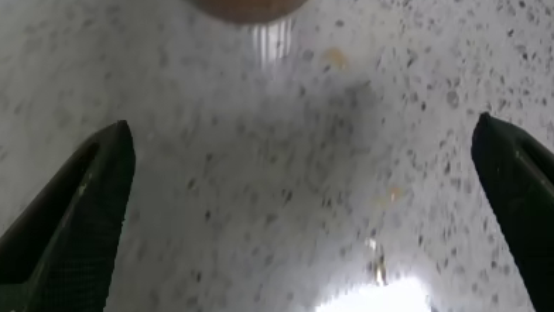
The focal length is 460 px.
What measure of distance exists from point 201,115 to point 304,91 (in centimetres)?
4.4

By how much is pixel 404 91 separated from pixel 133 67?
115 millimetres

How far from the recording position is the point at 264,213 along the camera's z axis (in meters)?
0.189

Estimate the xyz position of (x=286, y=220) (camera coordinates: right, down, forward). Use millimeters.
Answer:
(4, 27, 189)

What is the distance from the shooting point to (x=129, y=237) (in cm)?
18.6

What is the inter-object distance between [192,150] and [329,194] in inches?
2.35

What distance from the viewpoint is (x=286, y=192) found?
0.623 ft

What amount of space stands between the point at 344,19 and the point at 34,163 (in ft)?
0.470

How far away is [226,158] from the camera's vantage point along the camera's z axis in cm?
19.0

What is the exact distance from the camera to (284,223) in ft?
0.621

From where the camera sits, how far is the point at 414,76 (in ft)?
0.642

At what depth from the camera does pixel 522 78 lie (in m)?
0.198

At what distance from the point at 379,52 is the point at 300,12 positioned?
3.8 centimetres

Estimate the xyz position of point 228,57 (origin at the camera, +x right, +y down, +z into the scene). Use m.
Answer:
(-0.021, -0.042, 0.192)

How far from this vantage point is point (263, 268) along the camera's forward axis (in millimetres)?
188

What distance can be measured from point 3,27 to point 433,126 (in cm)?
18.7

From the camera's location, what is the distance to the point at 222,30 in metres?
0.193

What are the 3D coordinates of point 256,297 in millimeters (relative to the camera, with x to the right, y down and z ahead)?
(-8, 58, 187)
